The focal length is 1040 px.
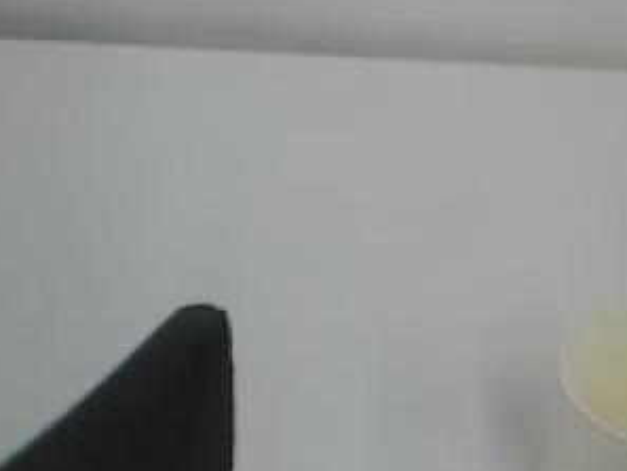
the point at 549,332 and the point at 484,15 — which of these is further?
the point at 484,15

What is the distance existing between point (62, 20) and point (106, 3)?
35 mm

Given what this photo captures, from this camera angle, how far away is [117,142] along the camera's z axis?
2.153ft

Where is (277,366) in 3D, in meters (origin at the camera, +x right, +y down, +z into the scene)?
(-0.017, 0.066, 0.545)

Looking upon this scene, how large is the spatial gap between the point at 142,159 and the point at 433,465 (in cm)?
26.3

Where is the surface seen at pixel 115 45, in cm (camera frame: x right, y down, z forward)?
(-13.7, -13.1, 72.5)

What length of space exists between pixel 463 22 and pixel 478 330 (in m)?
0.268

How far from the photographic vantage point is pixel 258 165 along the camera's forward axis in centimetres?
64.9

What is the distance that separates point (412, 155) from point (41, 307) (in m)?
0.242

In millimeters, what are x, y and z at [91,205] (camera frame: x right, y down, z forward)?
(-126, -18, 616)

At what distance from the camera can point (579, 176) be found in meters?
0.661

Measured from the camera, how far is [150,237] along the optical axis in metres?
0.602

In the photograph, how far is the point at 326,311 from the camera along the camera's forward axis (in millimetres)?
572

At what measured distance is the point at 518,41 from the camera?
75.2cm

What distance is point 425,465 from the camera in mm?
509

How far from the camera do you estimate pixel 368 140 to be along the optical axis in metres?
0.672

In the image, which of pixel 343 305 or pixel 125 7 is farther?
pixel 125 7

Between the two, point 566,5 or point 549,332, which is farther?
point 566,5

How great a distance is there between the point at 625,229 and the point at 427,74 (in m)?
0.185

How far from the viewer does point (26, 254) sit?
58.7 cm

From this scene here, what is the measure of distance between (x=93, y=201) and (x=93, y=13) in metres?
0.180
